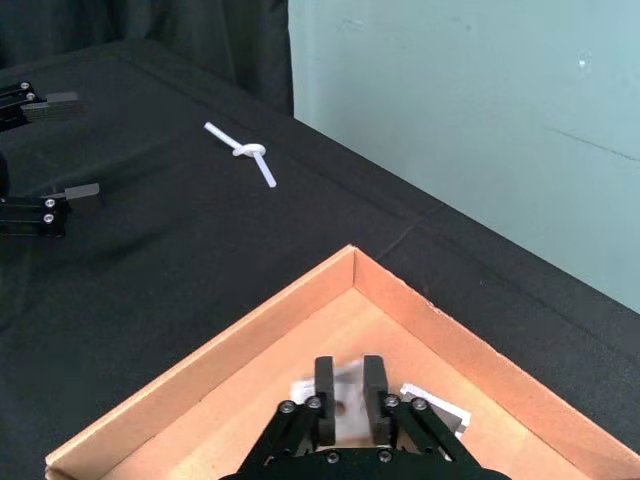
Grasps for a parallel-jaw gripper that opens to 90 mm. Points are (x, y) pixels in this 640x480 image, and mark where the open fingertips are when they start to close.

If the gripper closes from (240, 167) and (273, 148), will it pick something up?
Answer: Yes

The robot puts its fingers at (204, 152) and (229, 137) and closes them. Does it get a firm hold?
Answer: Yes

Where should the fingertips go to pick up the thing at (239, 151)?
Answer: [[235, 171], [275, 145]]

